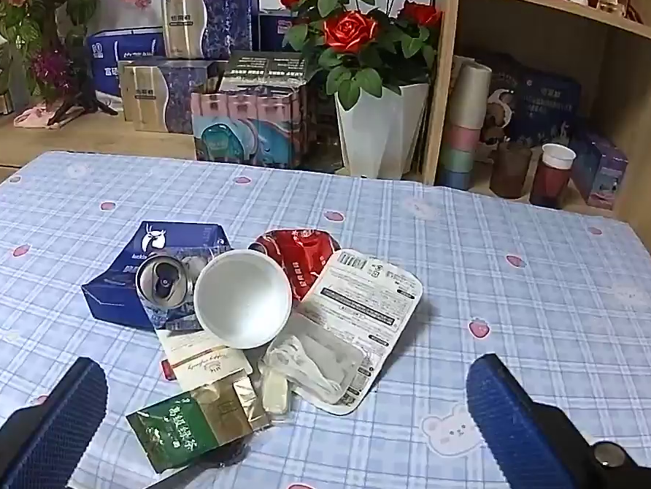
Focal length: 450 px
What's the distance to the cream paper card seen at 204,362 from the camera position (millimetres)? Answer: approx. 396 millimetres
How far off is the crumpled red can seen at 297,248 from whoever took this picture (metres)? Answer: approx. 0.511 metres
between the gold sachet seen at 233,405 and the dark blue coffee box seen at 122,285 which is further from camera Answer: the dark blue coffee box
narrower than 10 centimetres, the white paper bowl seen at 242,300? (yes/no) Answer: yes
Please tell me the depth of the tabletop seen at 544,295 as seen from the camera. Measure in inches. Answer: approx. 19.9 inches
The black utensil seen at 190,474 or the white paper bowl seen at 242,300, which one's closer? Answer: the black utensil
